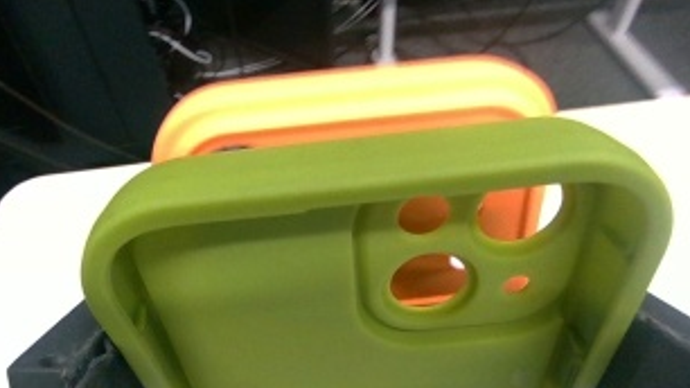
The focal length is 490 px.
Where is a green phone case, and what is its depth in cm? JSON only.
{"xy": [373, 366], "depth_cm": 8.2}
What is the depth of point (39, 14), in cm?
95.1
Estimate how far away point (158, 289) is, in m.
0.071
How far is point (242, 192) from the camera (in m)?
0.055
